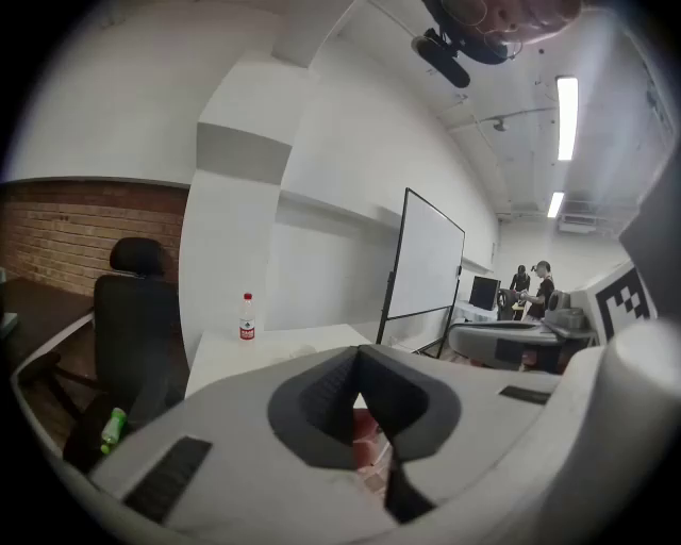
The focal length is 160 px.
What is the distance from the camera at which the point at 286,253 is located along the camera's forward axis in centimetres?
89.4

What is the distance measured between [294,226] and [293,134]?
48.8 cm

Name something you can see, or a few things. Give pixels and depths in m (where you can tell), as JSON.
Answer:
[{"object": "water bottle", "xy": [246, 316]}, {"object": "black office chair", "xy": [132, 318]}, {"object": "whiteboard", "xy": [426, 266], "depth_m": 1.121}]

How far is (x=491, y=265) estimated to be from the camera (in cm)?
313.1

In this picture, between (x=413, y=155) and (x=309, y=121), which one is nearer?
(x=309, y=121)

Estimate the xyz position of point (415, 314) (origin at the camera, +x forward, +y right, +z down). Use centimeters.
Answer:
(113.9, 54.2, 34.9)

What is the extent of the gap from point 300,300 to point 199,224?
68.4cm

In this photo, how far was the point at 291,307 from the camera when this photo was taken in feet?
3.113

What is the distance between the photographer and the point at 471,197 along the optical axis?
2019 millimetres

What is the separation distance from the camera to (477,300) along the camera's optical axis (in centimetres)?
189.6

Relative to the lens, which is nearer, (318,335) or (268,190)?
(268,190)

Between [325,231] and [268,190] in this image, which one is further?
[325,231]

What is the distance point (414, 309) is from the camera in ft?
3.664

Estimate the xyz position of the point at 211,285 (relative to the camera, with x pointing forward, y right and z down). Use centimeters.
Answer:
(55.9, -56.3, 7.1)

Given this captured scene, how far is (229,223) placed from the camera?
569mm

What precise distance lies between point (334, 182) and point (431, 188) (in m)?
1.076

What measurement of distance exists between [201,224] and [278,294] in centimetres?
54.6

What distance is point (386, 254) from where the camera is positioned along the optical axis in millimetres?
1319
